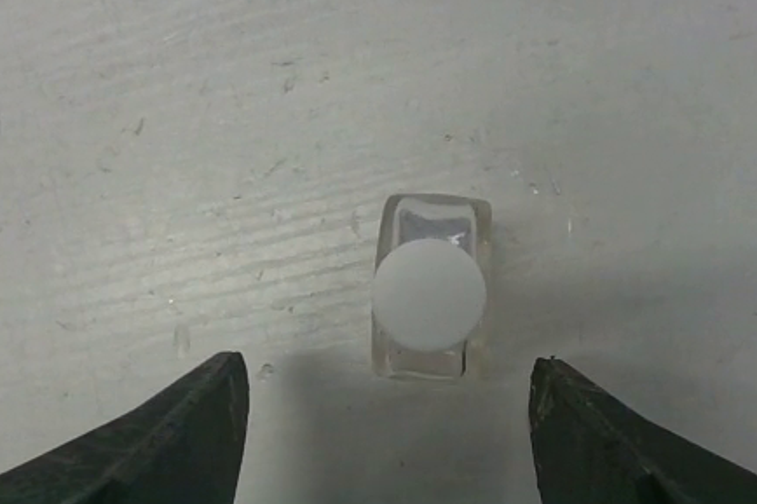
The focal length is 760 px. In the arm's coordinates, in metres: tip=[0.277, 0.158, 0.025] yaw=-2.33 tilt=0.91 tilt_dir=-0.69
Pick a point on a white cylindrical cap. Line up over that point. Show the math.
White cylindrical cap: pixel (431, 279)
Spot straight below the gripper: (397, 362)
Offset right in the image: about 0.012 m
Offset up in the image: about 0.017 m
Image right, in the arm's axes = (cos(yaw), sin(yaw)) = (cos(-2.33), sin(-2.33)) = (-0.688, -0.725)
Image up, in the arm's axes = (-sin(yaw), cos(yaw)) = (0.725, -0.688)
Move = offset right * image right + offset up * image up = 0.012 * (-0.688, -0.725) + 0.017 * (0.725, -0.688) = (0.004, -0.020) m
Goal = tip + move = (0.277, 0.158) + (0.004, -0.020) = (0.281, 0.138) m
Distance to move = sqrt(0.004^2 + (-0.020)^2) = 0.02040 m
Lined up already (within 0.02 m)? 0.02040 >= 0.02, so no
